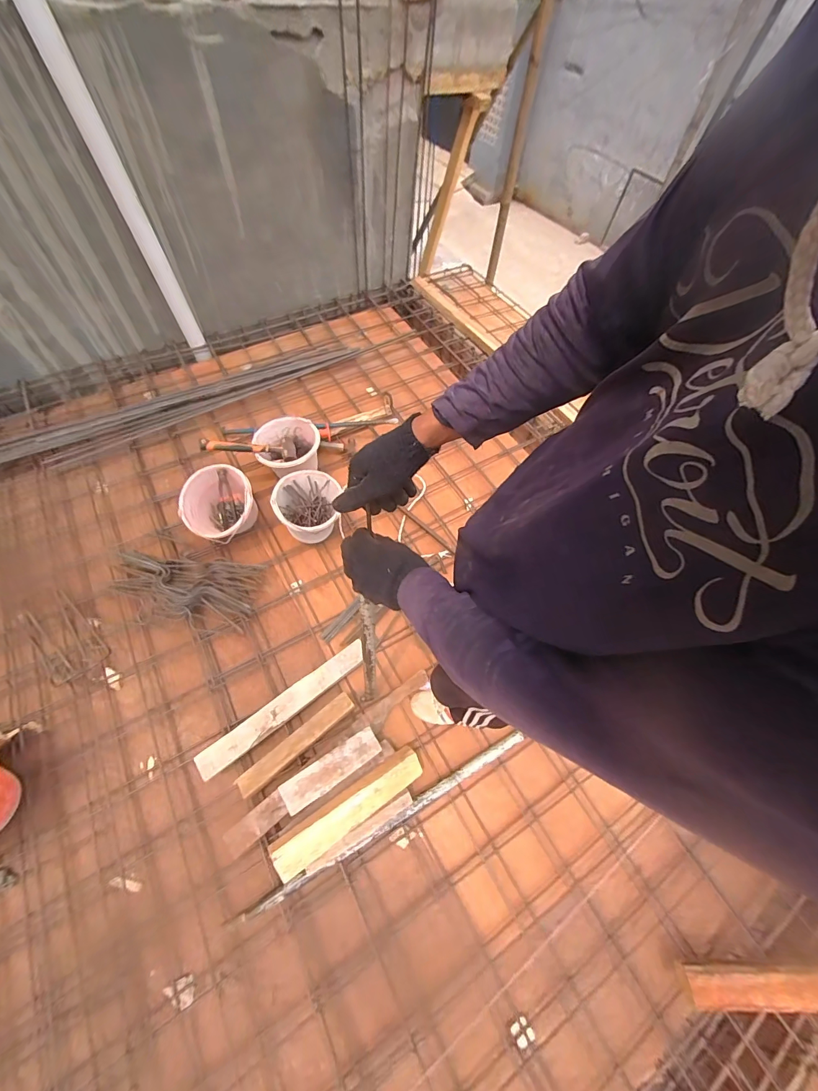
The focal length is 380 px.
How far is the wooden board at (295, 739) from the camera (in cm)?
99.9
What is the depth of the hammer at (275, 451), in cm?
134.0
